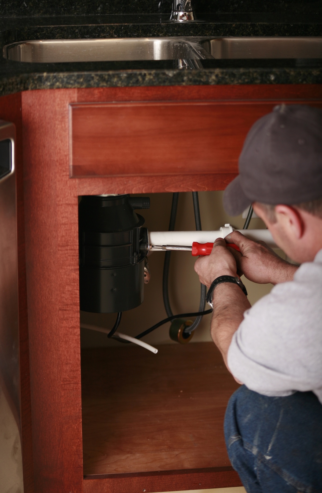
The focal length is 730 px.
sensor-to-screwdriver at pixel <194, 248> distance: 151 centimeters
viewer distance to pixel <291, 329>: 113 centimeters
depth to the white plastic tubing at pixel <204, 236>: 156 centimeters
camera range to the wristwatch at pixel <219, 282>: 138 centimeters
